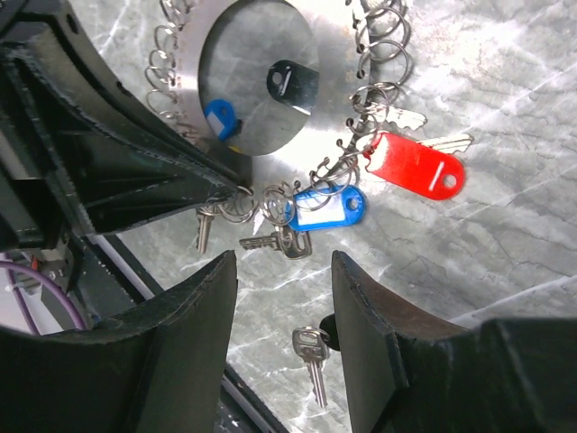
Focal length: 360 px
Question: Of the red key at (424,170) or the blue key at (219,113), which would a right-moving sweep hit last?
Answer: the red key

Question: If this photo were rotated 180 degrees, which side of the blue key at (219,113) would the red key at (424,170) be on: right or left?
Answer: left

